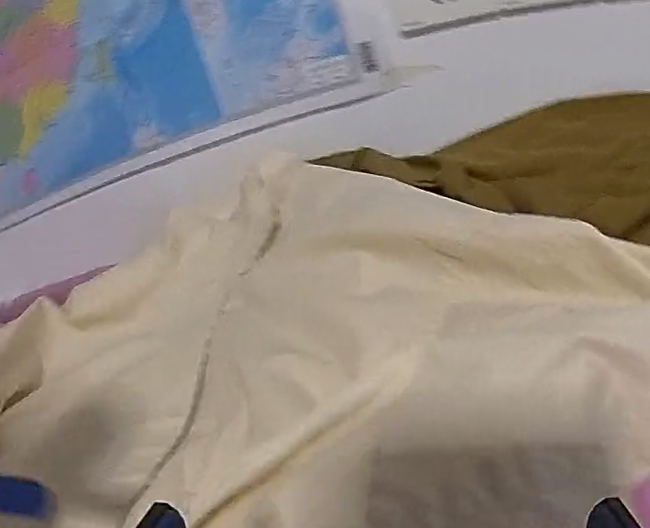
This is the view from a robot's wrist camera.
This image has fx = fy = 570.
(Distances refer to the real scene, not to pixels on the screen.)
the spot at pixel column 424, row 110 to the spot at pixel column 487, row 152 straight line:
8 centimeters
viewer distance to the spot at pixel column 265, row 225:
45 centimeters
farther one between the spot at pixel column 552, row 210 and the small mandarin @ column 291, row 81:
can't see any small mandarin
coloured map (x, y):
column 33, row 15
